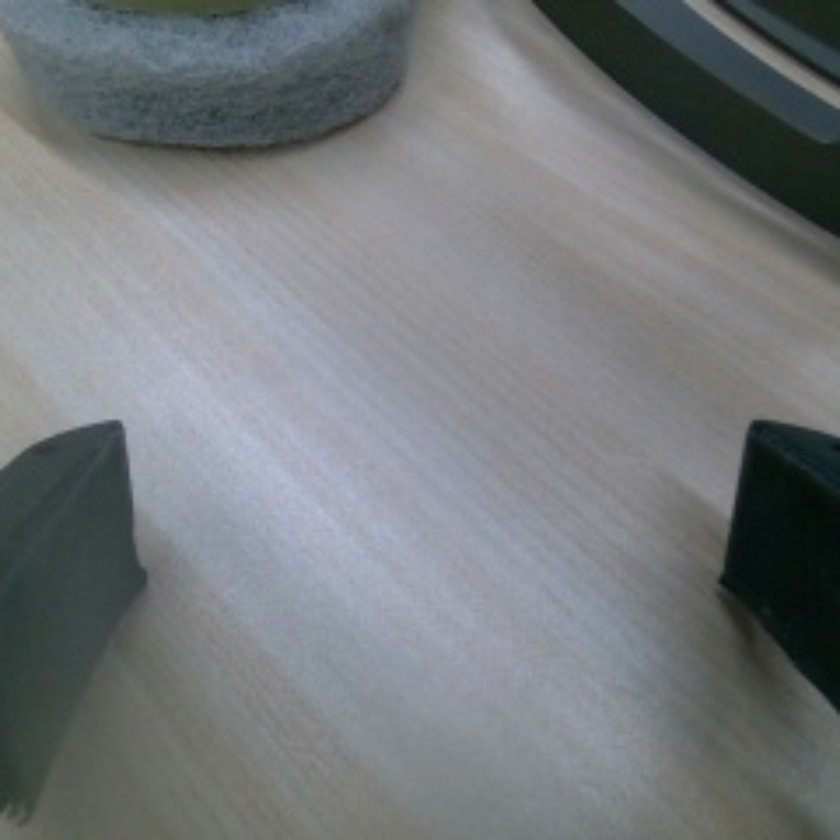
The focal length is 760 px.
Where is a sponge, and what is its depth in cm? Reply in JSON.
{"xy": [260, 78], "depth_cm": 12.3}
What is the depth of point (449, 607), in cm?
10.0
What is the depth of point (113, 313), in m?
0.124
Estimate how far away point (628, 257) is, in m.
0.128
